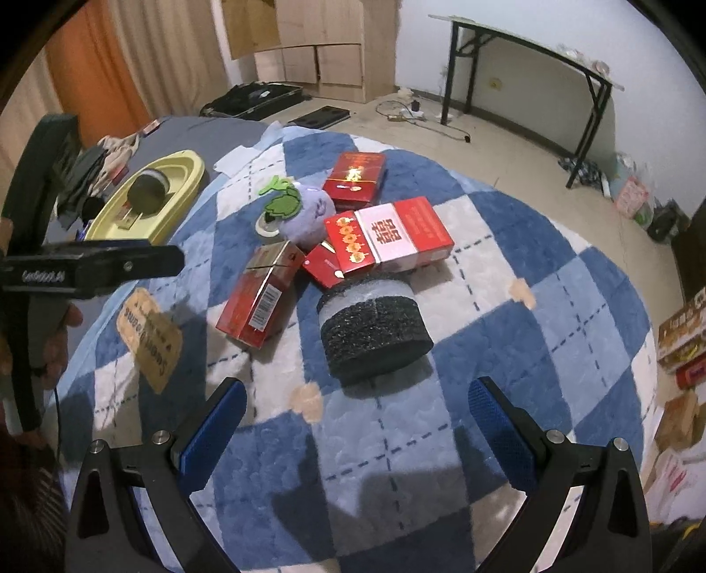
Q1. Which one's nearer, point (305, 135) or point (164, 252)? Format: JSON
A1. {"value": "point (164, 252)"}

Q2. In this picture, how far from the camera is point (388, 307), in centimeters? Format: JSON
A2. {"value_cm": 15.6}

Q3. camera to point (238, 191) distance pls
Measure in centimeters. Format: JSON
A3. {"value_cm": 32.7}

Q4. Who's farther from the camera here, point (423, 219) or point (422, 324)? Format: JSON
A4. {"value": "point (423, 219)"}

